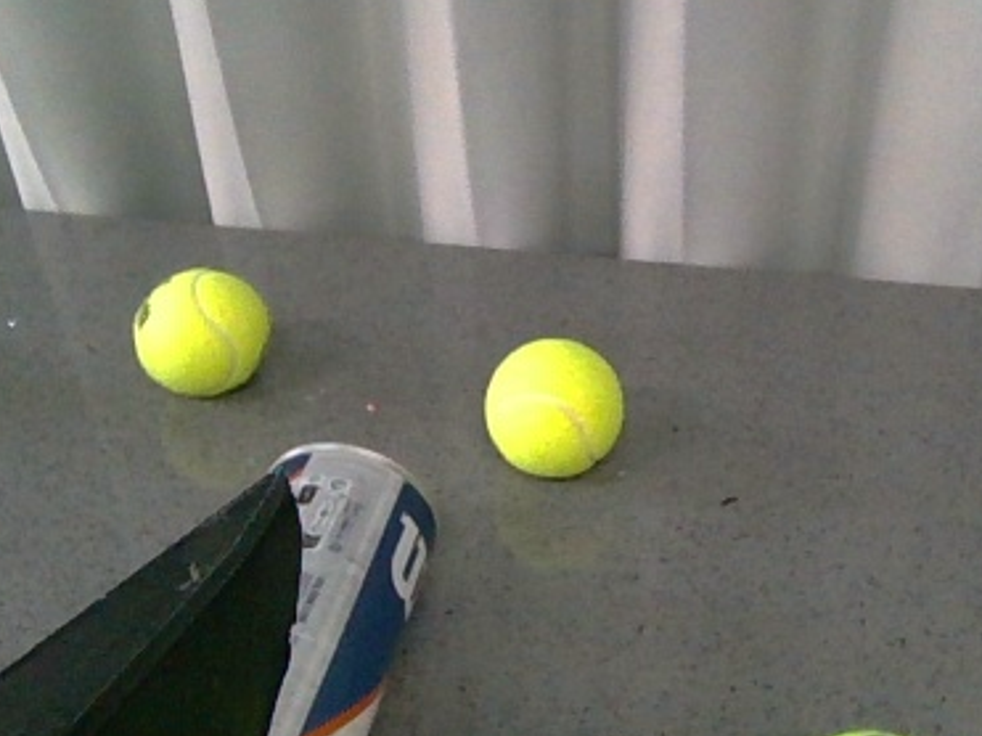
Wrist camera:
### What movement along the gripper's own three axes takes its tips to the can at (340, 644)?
left: 11.2 cm, down: 22.5 cm and forward: 17.6 cm

